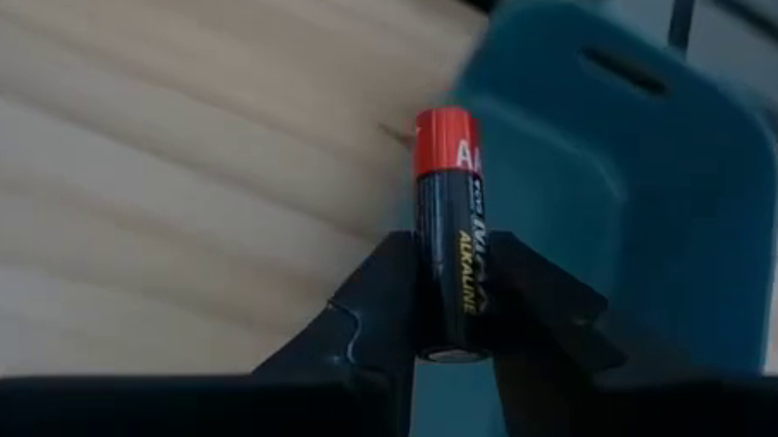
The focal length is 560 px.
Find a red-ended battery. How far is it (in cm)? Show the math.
Pixel: (451, 232)
Edge pixels: (448, 108), (455, 360)
Apparent span = sqrt((455 - 448)^2 + (360 - 108)^2) = 252 px
Physical span: about 4.7 cm
Distance = focal length * physical span / apparent span = 560 * 4.7 / 252 = 10.4 cm
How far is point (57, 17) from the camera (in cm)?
22.4
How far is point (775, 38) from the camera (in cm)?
165.0
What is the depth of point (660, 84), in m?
0.235
